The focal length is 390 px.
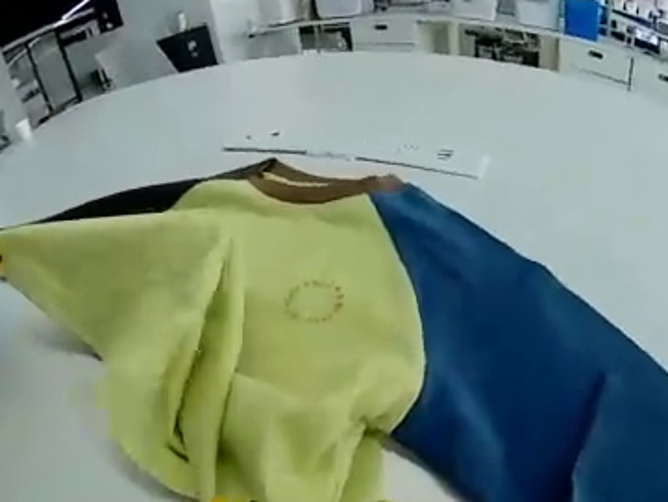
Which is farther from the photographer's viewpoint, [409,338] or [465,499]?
[409,338]

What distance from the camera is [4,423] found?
0.17 m

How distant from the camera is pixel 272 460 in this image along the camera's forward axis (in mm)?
129

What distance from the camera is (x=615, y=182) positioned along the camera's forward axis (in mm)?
306

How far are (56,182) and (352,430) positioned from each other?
2.034ft

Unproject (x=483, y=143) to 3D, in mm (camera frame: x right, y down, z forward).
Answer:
(154, -115, 374)

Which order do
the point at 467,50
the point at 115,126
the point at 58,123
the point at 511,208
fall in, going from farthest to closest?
1. the point at 467,50
2. the point at 58,123
3. the point at 115,126
4. the point at 511,208

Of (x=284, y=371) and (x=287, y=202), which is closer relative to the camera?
(x=284, y=371)

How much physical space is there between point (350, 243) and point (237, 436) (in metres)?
0.15

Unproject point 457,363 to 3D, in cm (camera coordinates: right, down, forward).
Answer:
(5.9, 5.1, 17.1)

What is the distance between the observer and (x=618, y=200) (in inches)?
11.00

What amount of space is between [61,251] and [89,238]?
0.99 inches

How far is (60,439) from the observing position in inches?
6.16

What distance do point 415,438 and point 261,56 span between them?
299.4 centimetres

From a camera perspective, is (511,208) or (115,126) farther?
(115,126)

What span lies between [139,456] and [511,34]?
442.7 centimetres

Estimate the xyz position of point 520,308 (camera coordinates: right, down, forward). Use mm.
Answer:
(102, 28, 194)

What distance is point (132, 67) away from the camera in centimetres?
158.0

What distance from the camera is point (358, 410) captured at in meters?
0.15

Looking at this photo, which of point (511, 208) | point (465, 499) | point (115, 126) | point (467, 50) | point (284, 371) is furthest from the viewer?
point (467, 50)

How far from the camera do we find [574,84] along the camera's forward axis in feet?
1.96

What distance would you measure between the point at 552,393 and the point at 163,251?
0.666 ft

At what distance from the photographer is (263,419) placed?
0.14 meters
